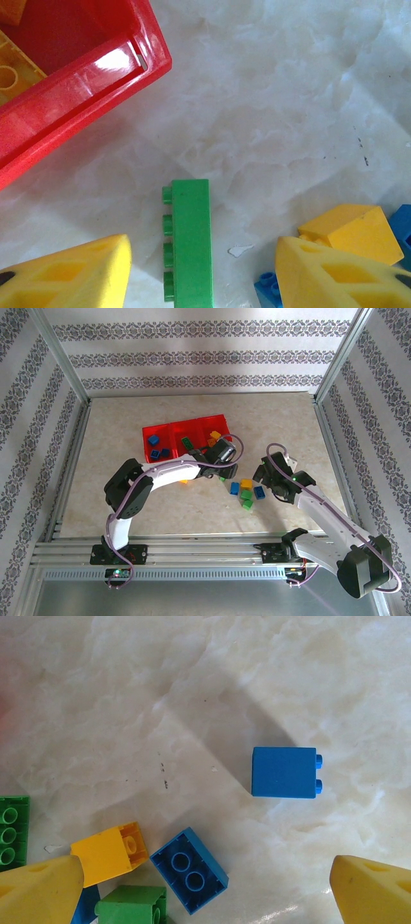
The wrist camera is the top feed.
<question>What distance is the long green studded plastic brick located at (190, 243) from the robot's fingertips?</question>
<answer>3.2 centimeters</answer>
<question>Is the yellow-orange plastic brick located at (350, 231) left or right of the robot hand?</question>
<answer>right</answer>
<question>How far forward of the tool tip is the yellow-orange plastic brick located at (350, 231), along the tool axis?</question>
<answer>3.7 centimeters</answer>
